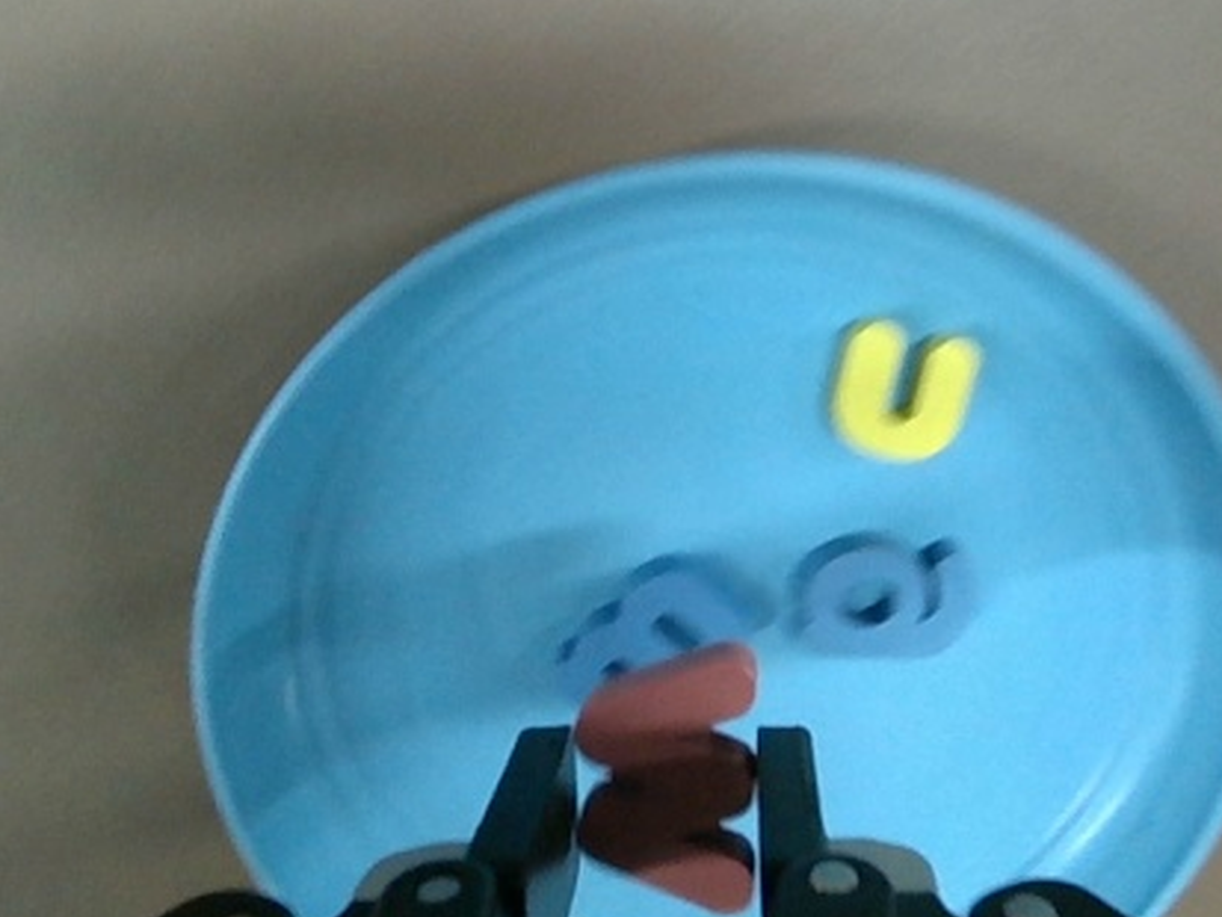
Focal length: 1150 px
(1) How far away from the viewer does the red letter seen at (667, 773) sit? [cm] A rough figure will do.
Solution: The red letter seen at (667, 773) has a depth from the camera of 14 cm.
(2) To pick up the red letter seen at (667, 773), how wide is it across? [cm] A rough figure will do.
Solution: Measured across, the red letter seen at (667, 773) comes to 2 cm.
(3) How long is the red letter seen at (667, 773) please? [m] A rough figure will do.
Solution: Measured along its longest side, the red letter seen at (667, 773) is about 0.03 m.
